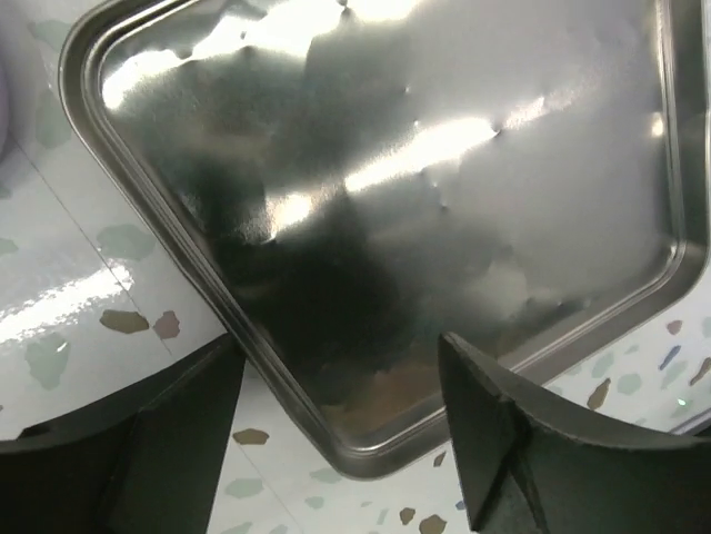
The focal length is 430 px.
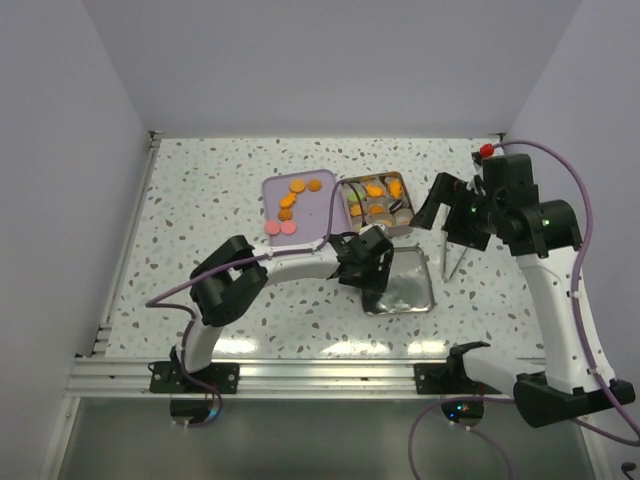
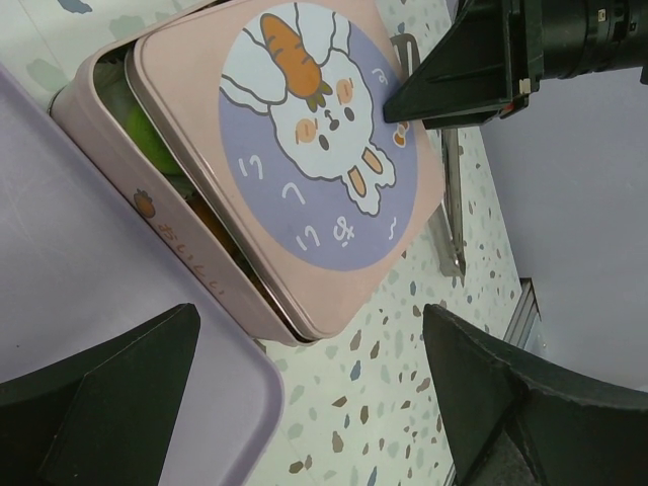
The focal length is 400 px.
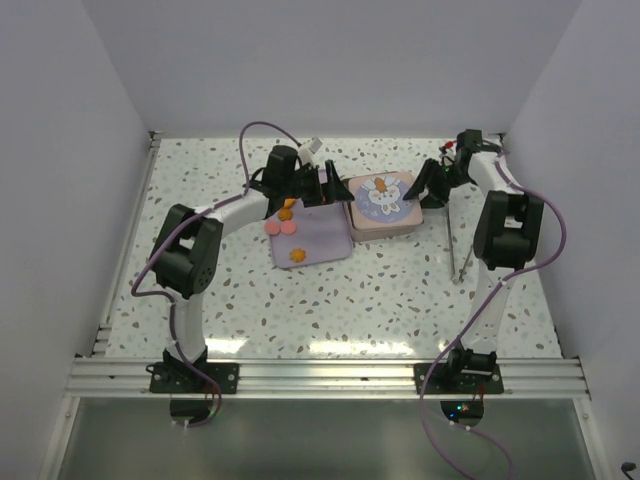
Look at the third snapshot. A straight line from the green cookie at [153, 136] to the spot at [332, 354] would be 220 mm long.
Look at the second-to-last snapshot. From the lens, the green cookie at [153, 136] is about 178 mm away.
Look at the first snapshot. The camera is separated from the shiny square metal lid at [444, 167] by 150 mm.
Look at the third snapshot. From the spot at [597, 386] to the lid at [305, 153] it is 182 mm.
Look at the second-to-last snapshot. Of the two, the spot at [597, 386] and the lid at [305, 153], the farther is the lid at [305, 153].
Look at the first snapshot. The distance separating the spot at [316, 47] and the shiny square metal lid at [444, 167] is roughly 57 mm.
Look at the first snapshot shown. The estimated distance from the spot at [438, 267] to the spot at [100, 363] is 121 mm.
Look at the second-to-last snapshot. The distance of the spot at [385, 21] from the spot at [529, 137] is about 309 mm.
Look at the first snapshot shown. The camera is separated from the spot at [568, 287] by 191 mm.
